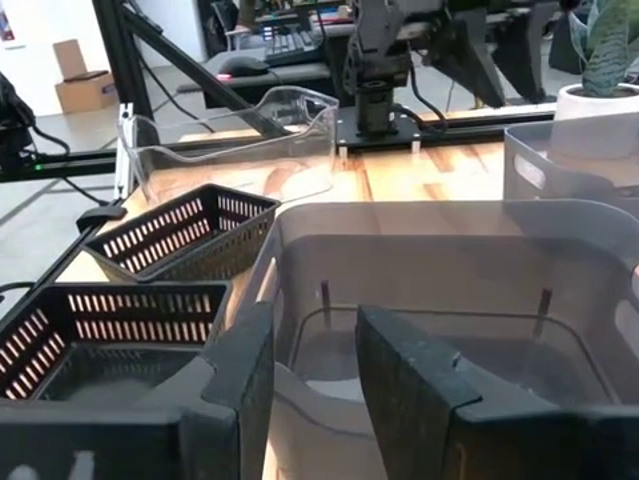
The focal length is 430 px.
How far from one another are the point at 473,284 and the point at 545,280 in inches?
1.74

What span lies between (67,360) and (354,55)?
51.1 cm

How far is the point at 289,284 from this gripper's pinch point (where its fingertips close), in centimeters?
18.5

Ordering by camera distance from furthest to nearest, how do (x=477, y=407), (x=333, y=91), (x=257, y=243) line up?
1. (x=333, y=91)
2. (x=257, y=243)
3. (x=477, y=407)

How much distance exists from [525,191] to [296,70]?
690 millimetres

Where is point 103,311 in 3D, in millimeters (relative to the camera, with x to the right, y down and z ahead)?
(-164, 54, 315)

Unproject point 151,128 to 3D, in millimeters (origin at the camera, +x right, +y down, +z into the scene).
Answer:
(-248, -164, 621)

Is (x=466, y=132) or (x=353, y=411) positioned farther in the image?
(x=466, y=132)

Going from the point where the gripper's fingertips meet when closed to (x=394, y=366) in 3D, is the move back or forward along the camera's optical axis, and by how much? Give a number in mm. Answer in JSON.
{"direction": "back", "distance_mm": 27}

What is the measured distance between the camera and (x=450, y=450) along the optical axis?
6.4 centimetres

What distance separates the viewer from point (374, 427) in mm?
93

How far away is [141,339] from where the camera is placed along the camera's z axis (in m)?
0.320

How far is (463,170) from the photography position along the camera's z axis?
0.578 meters

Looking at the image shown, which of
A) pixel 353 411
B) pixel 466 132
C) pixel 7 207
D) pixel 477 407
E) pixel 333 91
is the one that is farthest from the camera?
pixel 7 207

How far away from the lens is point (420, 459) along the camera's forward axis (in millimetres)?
74

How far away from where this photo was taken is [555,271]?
0.292 meters

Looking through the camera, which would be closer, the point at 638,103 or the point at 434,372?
the point at 434,372

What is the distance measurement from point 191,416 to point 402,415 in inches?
2.13

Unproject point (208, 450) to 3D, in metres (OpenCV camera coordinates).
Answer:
(-0.011, 0.021, 0.042)

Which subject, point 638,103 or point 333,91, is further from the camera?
point 333,91

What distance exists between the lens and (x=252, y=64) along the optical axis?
0.967 m

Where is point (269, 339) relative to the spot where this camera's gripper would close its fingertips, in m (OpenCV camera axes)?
(-0.010, 0.000, -0.026)

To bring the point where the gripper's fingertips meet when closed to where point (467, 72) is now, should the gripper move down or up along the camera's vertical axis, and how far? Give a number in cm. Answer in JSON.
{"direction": "up", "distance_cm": 16.0}

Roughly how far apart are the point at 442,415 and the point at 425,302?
0.255m

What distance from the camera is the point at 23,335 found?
0.288 metres

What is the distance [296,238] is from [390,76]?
420mm

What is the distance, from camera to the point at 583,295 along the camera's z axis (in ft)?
0.948
